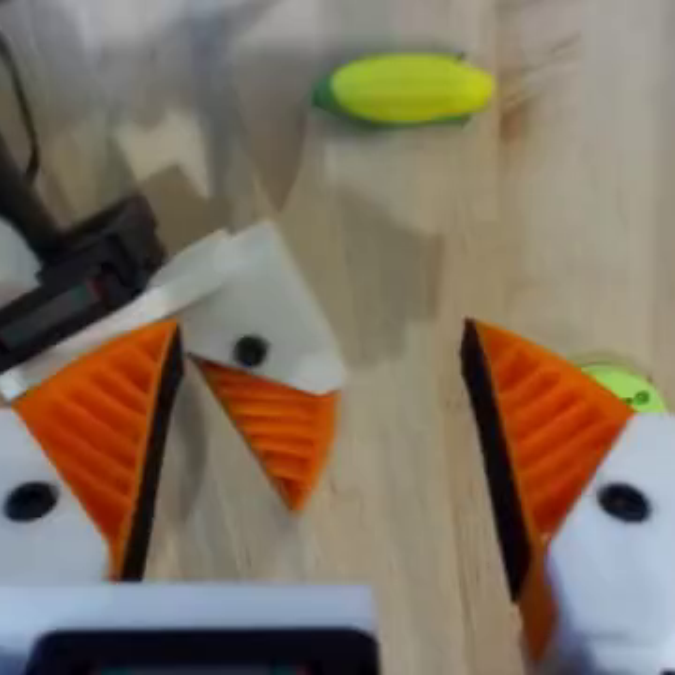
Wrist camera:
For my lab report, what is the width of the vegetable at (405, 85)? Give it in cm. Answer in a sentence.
For the vegetable at (405, 85), the width is 3 centimeters.
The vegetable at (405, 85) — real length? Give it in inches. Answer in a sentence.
The longest measurement of the vegetable at (405, 85) is around 3 inches.
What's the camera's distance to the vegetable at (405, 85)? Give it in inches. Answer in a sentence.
The z-distance from the camera to the vegetable at (405, 85) is 13 inches.
